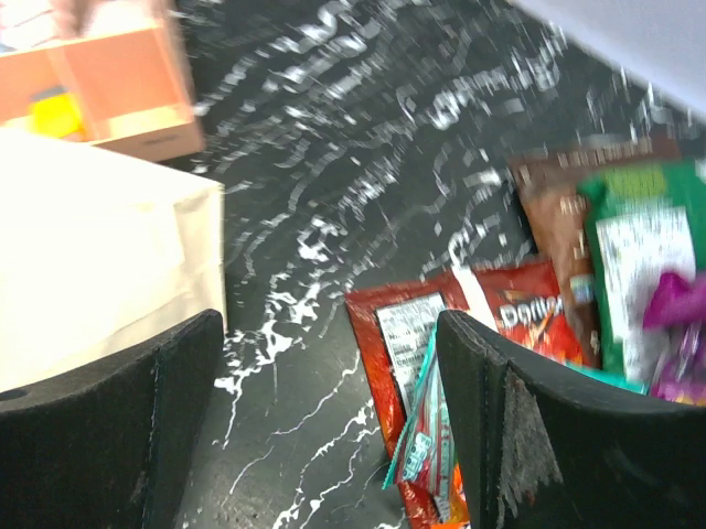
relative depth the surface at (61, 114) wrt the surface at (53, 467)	29.7 centimetres
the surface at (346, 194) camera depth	40.2 centimetres
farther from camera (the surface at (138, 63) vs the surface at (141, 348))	the surface at (138, 63)
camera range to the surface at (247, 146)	41.6 centimetres
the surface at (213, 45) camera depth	45.8 centimetres
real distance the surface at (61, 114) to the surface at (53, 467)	39.3 centimetres
